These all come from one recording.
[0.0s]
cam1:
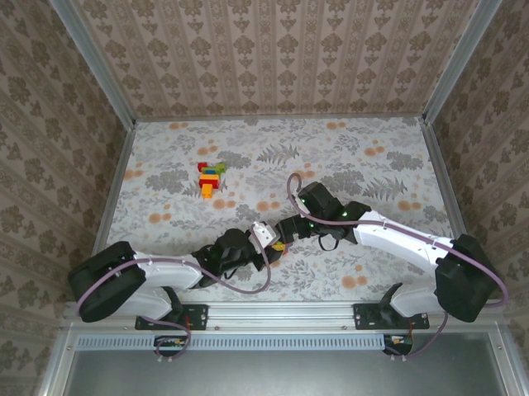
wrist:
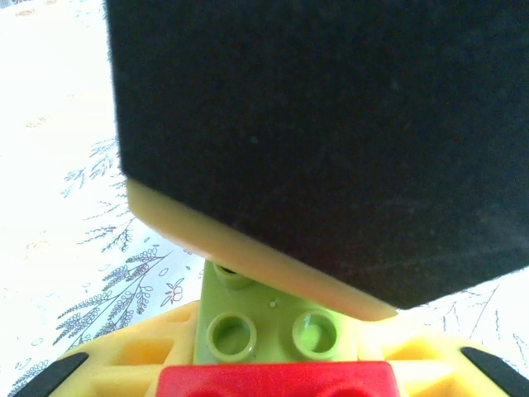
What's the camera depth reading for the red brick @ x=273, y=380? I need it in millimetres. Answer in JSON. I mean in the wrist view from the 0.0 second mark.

{"result_mm": 56}

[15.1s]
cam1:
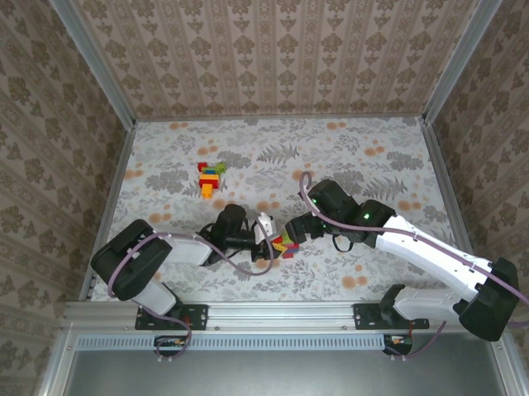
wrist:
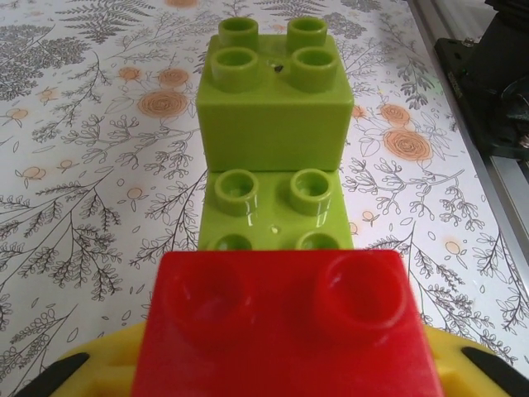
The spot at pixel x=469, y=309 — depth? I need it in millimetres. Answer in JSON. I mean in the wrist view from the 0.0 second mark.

{"result_mm": 179}

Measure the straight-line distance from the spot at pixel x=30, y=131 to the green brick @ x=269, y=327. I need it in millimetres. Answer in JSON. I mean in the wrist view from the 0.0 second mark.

{"result_mm": 302}

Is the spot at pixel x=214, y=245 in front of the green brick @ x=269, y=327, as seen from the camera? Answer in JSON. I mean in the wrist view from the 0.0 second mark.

{"result": true}

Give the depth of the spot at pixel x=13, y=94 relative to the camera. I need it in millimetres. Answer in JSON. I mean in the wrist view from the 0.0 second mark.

{"result_mm": 311}

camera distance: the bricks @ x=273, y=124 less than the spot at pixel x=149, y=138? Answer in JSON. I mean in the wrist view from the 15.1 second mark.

{"result": true}

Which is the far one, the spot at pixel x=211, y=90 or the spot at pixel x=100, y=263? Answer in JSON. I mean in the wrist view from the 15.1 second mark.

{"result": "spot at pixel x=100, y=263"}

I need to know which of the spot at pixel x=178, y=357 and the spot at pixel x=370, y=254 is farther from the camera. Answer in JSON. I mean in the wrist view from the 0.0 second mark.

{"result": "spot at pixel x=178, y=357"}

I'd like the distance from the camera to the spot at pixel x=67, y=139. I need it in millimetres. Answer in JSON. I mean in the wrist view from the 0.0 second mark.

{"result_mm": 270}

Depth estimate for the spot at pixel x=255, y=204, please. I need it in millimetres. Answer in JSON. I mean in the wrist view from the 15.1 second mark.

{"result_mm": 71}

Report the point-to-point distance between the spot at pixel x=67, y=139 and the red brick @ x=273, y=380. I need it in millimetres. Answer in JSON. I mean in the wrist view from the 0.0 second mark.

{"result_mm": 285}

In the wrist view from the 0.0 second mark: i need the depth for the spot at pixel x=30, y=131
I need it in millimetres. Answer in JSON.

{"result_mm": 276}

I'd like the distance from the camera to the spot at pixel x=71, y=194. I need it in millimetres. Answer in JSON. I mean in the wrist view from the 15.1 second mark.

{"result_mm": 198}

